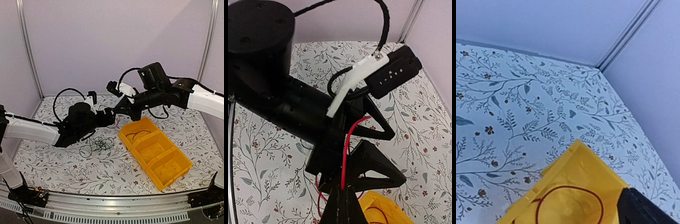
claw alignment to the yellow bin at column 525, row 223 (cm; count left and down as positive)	[1.4, 19.0]
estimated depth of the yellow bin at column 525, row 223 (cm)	26.4
